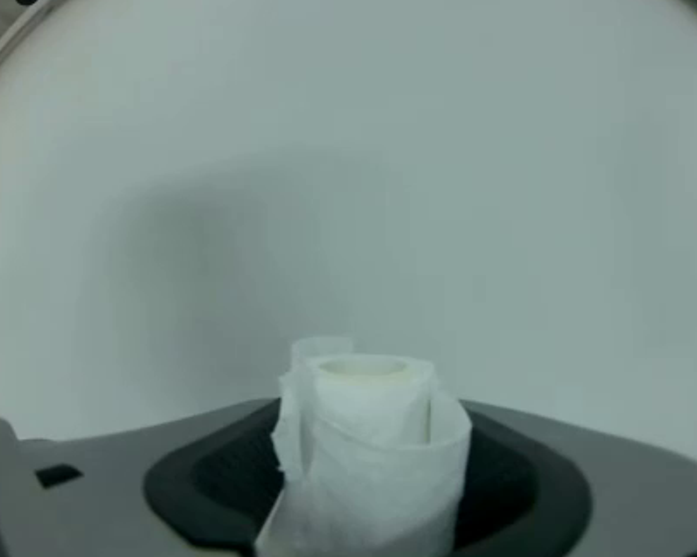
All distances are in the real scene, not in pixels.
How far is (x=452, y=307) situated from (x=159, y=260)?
13.87 inches

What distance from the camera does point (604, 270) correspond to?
0.261 meters

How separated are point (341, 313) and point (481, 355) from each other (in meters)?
0.165

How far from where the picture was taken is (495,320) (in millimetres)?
268

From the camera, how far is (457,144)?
10.78 inches

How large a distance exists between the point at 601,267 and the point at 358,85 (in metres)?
0.396

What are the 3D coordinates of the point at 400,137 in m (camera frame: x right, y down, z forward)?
(0.059, -0.164, 0.277)

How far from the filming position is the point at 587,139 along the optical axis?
10.43 inches

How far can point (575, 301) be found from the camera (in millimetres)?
263

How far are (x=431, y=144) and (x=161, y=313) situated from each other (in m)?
0.385

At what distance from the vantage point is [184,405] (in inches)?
11.16

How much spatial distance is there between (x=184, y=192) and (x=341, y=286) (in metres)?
0.229

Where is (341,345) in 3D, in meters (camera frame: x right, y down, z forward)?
(-0.008, 0.071, 0.274)

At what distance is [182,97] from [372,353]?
430 millimetres

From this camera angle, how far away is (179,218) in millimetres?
288

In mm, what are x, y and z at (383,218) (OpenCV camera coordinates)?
(37, -65, 276)

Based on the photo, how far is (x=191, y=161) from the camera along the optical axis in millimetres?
290

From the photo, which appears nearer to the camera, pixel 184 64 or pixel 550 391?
pixel 550 391

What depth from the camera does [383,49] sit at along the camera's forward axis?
281 millimetres
